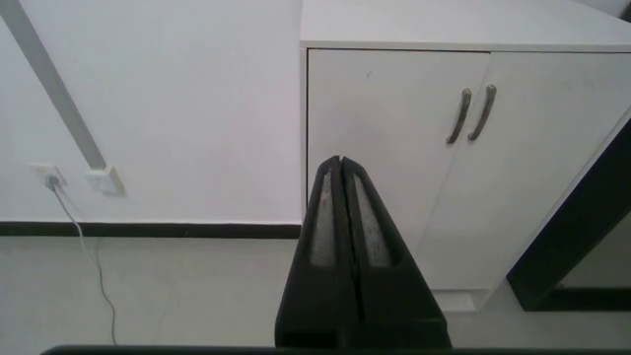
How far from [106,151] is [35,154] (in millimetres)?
172

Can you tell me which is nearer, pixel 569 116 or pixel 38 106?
pixel 569 116

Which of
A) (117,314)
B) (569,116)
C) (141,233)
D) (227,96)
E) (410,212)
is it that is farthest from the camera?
(141,233)

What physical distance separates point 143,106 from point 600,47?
74.3cm

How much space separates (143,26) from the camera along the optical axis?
565mm

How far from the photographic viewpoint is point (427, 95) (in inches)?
15.54

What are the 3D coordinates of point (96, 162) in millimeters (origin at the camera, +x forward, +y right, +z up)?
(751, -510, 45)

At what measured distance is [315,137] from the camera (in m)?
0.432

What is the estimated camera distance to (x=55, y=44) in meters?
0.583

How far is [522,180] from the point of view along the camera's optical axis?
498mm

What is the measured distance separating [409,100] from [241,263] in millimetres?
679

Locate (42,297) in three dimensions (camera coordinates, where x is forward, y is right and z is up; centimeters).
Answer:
(81.5, -69.0, -29.6)

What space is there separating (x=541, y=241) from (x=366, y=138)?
0.565 metres

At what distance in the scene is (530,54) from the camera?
0.365 m

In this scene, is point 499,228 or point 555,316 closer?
point 499,228

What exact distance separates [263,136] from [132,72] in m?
0.281

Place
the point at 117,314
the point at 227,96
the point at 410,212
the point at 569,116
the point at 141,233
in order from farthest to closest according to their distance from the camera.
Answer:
the point at 141,233 → the point at 117,314 → the point at 227,96 → the point at 410,212 → the point at 569,116

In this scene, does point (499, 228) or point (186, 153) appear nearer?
point (499, 228)

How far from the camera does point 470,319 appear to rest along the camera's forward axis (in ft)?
2.666

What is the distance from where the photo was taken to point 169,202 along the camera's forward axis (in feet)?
2.821

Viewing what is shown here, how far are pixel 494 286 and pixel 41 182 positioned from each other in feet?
3.652

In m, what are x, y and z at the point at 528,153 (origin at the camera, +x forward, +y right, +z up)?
(0.462, 0.310, 0.040)

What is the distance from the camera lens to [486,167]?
47.7 cm
